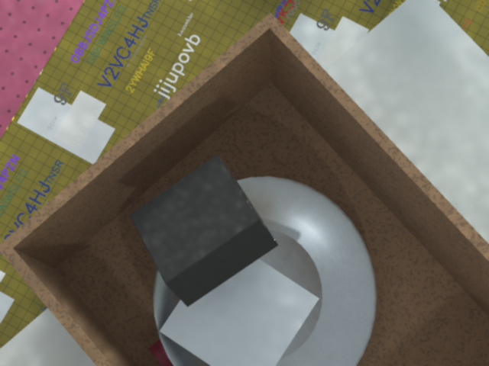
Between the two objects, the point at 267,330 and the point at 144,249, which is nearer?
the point at 267,330

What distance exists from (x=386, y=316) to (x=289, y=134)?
200mm

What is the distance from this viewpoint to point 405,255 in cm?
102.5

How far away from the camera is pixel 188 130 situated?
3.205 ft

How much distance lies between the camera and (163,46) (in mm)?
1075

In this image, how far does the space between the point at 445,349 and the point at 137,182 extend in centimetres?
33.0

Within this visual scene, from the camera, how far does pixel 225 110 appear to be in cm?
101.7

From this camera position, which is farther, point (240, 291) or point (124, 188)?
point (124, 188)

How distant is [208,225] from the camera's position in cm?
86.4

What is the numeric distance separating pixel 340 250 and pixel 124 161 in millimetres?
228

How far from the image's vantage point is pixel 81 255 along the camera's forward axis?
1.036 meters

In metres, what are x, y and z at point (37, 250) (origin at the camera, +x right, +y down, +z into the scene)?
(-0.181, 0.059, 0.932)

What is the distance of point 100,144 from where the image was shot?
1.059 m

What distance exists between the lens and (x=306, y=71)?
0.899 meters

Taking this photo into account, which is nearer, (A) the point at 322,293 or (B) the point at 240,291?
(B) the point at 240,291

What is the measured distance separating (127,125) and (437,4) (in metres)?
0.335

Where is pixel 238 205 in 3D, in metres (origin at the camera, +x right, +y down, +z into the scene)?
(-0.005, 0.018, 0.863)
